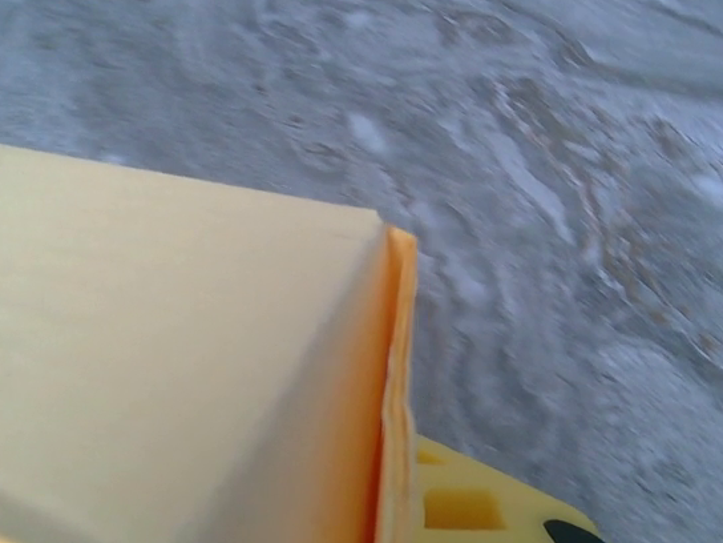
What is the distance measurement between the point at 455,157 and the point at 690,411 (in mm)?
130

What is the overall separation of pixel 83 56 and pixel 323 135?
0.153m

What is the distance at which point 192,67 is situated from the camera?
0.894 feet

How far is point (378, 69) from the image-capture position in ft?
0.896

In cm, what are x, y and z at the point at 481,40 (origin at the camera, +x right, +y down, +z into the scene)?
(6.8, -13.1, 29.5)

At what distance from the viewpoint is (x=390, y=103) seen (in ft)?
0.833

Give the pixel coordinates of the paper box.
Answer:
(132, 352)

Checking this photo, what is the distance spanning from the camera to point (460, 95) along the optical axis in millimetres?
260

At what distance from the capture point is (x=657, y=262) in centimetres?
19.3

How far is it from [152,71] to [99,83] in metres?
0.027

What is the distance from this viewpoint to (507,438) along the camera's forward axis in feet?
0.491

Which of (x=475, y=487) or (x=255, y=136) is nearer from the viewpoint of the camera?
(x=475, y=487)

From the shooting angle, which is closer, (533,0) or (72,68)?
(72,68)

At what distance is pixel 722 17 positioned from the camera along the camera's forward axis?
31.6 centimetres

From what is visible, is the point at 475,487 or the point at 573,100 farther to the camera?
the point at 573,100

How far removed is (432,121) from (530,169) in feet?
0.170

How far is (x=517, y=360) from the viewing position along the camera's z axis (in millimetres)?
166

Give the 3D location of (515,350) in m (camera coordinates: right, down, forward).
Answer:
(0.049, 0.025, 0.168)
